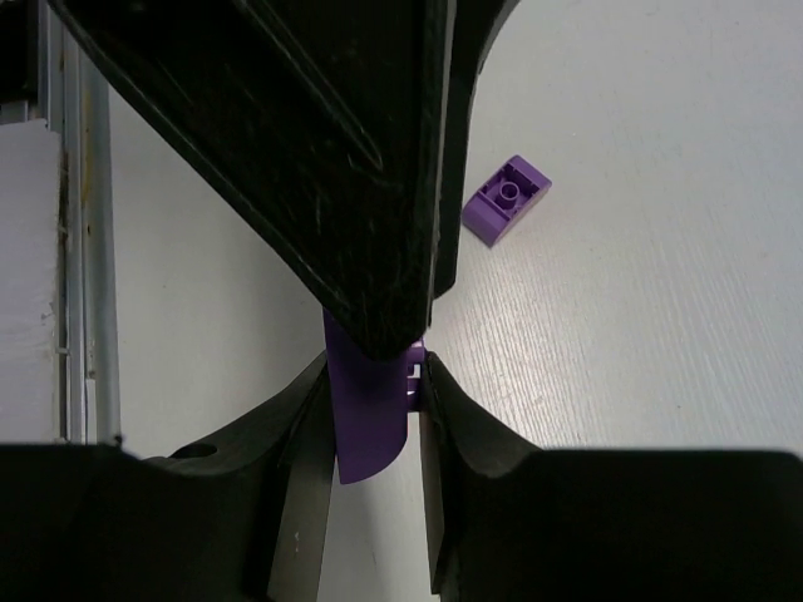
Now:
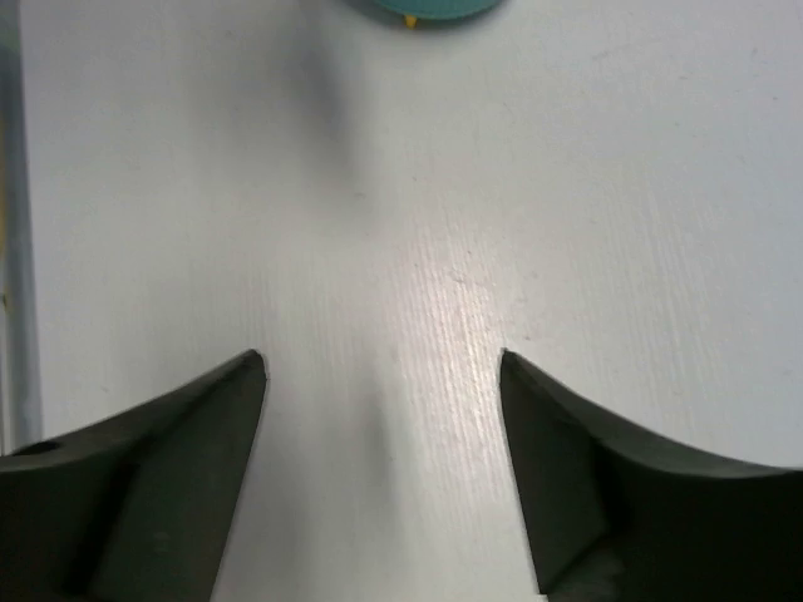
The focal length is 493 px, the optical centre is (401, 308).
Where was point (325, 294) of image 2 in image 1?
hidden
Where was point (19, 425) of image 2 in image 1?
[99, 318]
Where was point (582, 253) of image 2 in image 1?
[565, 162]
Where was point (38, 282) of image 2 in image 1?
[115, 208]
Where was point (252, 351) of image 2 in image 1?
on the gripper
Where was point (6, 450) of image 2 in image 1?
[90, 338]
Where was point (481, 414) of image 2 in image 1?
[478, 297]
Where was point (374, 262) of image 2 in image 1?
hidden
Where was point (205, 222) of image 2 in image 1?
hidden
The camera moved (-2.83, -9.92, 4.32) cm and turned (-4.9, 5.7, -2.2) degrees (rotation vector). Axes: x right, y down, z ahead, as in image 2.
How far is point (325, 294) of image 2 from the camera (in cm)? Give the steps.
Same point in image 1: hidden, so can't triangulate
Depth by eye ≈ 30.3 cm
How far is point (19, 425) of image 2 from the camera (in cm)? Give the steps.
Same point in image 1: (99, 318)
Lens distortion: small
Corrected for the turn = (99, 318) rotated by (4.9, -5.7, 2.2) degrees = (26, 262)
Shift in y = 262 − 425 = -163 px
Pixels from centre = 262 − 308 = -46 px
Depth = (focal length × move down − pixels from centre × move ahead) / shift = (493 × (-9.92) − (-46) × 4.32) / (-163) = (-4890.56 − (-198.72)) / (-163) = -4691.84 / (-163) = 28.8 cm
